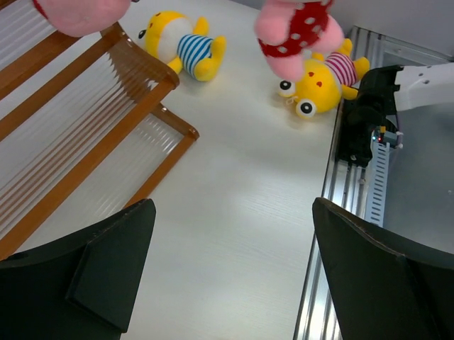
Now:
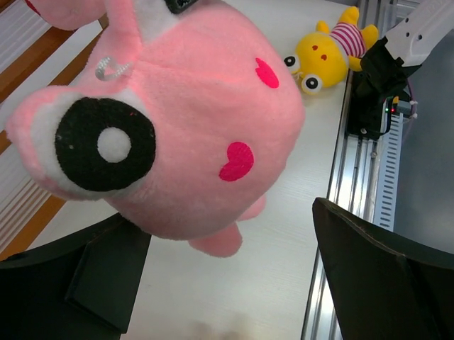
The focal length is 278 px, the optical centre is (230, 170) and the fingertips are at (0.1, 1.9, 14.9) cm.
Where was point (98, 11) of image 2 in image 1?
[108, 20]
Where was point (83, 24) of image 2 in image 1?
[90, 32]
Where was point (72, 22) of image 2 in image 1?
[80, 29]
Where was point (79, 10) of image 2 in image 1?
[91, 18]
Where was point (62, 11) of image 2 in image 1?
[72, 17]
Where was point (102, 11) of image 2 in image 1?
[112, 21]
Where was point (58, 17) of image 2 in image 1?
[67, 22]
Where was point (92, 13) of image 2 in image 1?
[102, 22]
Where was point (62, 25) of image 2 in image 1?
[69, 31]
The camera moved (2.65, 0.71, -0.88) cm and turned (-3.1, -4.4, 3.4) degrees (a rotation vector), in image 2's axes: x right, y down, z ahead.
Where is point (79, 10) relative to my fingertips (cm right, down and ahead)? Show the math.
Same point in image 1: (91, 18)
Lens distortion: small
Without the rotation = (91, 18) rotated by (3.1, 4.4, -3.4) degrees = (104, 12)
Shift in x = 104 - 79 = 25 px
Pixels from centre = 104 - 230 = -126 px
Depth = (focal length * move right - pixels from centre * move ahead) / shift = (278 * 2.65 - (-126) * (-0.88)) / 25 = (736.7 - 110.88) / 25 = 625.82 / 25 = 25.0 cm
Right of the camera ~ -13.8 cm
Down from the camera ~ -14.6 cm
Offset = (right, down, depth) - fingertips = (-13.8, -14.6, 25.0) - (0.1, 1.9, 14.9) = (-13.9, -16.5, 10.1) cm
Between the fingers? no
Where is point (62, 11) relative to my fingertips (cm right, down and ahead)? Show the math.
Same point in image 1: (72, 17)
Lens distortion: small
Without the rotation = (72, 17) rotated by (3.1, 4.4, -3.4) degrees = (86, 13)
Shift in x = 86 - 62 = 24 px
Pixels from centre = 86 - 230 = -144 px
Depth = (focal length * move right - pixels from centre * move ahead) / shift = (278 * 2.65 - (-144) * (-0.88)) / 24 = (736.7 - 126.72) / 24 = 609.98 / 24 = 25.4 cm
Right of the camera ~ -15.6 cm
Down from the camera ~ -14.7 cm
Offset = (right, down, depth) - fingertips = (-15.6, -14.7, 25.4) - (0.1, 1.9, 14.9) = (-15.7, -16.6, 10.5) cm
Between the fingers? no
